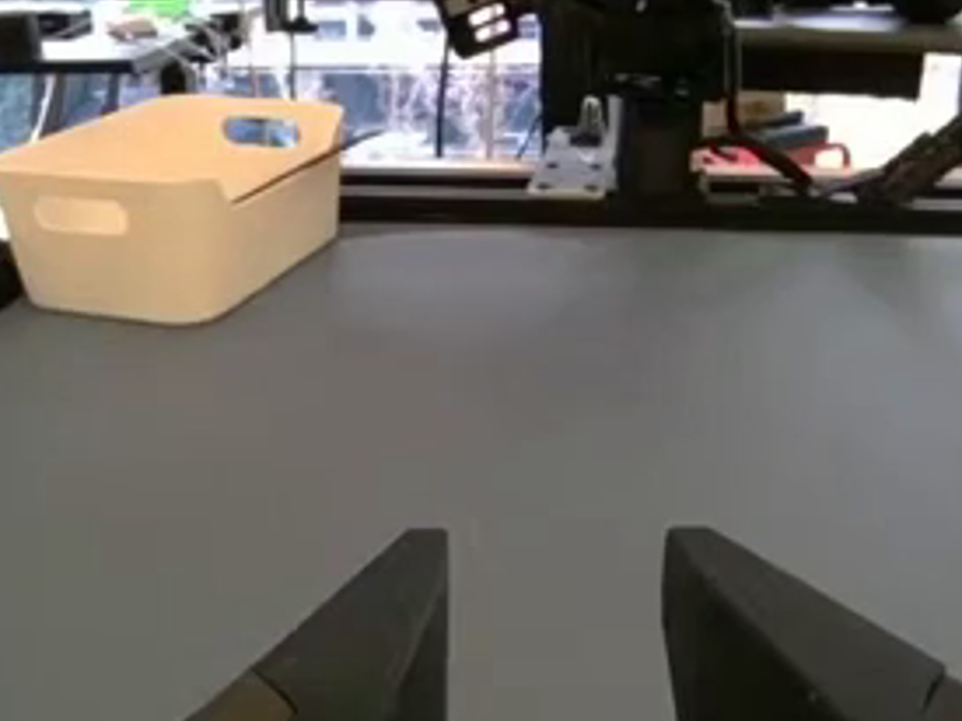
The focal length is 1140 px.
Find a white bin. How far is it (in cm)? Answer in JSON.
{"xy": [166, 197], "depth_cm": 56.3}
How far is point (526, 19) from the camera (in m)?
0.59
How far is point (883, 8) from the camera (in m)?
1.08
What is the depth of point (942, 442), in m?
0.46
